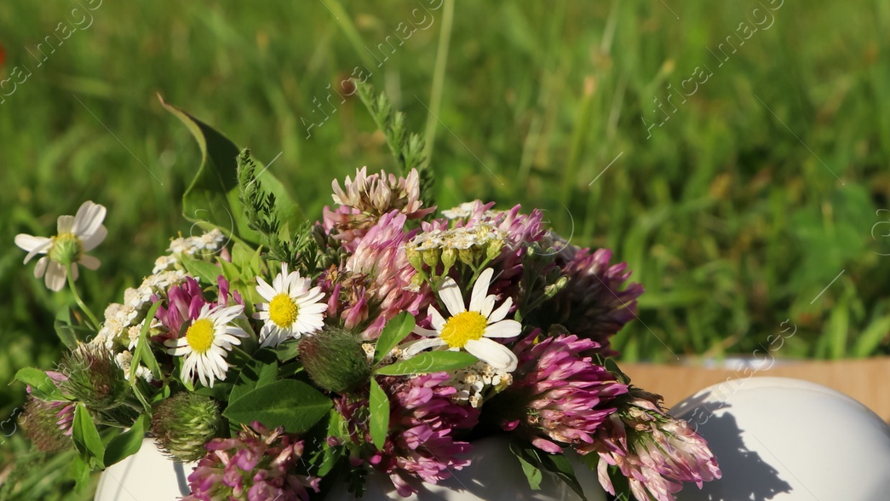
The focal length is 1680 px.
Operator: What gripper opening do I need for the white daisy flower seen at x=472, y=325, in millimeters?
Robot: approx. 19 millimeters
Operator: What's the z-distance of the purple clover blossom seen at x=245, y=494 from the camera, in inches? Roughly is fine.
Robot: approx. 13 inches
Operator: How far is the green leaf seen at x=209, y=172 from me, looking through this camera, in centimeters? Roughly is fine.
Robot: approx. 41 centimeters
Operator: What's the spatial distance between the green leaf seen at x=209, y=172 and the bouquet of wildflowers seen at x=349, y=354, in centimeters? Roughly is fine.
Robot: approx. 9 centimeters
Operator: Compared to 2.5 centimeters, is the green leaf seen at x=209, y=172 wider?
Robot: no
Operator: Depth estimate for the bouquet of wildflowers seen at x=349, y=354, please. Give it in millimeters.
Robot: approx. 343 millimeters
